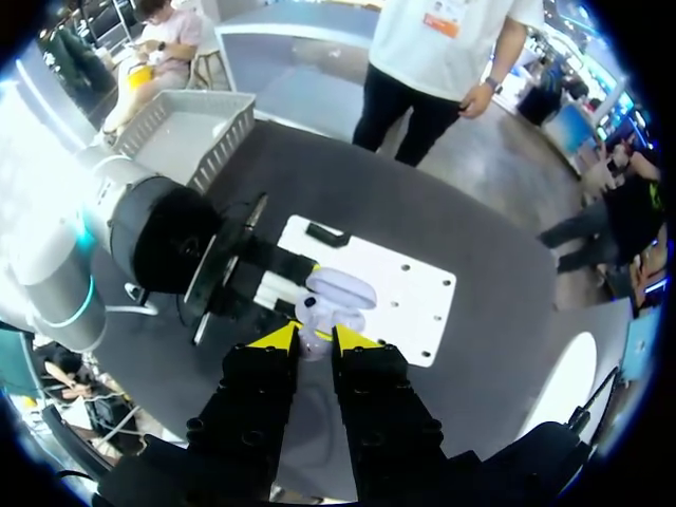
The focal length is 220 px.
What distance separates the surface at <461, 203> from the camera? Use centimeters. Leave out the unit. 37.9
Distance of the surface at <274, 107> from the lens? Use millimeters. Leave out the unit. 1319
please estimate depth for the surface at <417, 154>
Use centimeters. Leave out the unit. 84.4
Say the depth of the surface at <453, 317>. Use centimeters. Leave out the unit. 31.9
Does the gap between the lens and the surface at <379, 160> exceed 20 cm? yes
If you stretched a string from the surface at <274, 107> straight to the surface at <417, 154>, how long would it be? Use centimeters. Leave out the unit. 106.3
